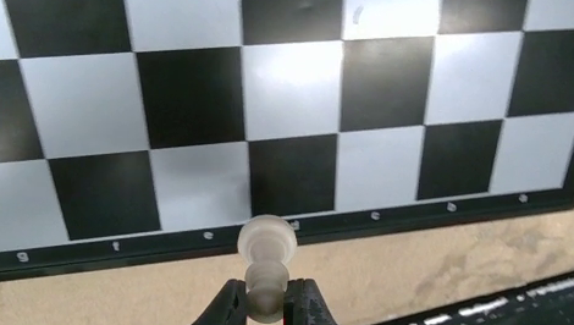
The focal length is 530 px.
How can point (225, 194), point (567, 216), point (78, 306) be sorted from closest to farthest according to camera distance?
point (225, 194) < point (78, 306) < point (567, 216)

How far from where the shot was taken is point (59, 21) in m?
0.149

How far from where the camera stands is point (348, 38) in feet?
0.546

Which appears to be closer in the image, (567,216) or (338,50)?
(338,50)

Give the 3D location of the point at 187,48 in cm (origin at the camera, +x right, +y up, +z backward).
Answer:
(-2.9, 3.3, -15.9)

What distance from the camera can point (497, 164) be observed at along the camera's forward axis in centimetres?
20.0

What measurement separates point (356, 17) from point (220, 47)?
0.042 m

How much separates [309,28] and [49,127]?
0.277 ft

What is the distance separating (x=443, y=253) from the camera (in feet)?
0.781

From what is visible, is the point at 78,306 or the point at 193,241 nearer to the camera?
the point at 193,241

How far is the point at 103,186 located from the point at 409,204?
111 mm

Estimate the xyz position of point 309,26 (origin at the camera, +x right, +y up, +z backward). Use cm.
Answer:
(0.7, 4.1, -16.3)

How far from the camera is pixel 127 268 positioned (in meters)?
0.209

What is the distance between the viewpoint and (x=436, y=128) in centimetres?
18.8

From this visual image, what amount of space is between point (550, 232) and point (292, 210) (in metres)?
0.136

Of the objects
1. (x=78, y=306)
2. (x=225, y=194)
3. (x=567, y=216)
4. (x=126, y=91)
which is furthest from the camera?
(x=567, y=216)

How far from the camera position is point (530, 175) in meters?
0.205

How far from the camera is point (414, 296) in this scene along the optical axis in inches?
9.71

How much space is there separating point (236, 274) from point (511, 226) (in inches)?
5.03

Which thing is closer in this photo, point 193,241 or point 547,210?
point 193,241

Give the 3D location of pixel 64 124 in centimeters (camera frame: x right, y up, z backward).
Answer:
(-6.7, 1.1, -16.2)

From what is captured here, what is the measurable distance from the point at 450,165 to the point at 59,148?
5.33 inches

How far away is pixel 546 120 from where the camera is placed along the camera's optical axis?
195 millimetres
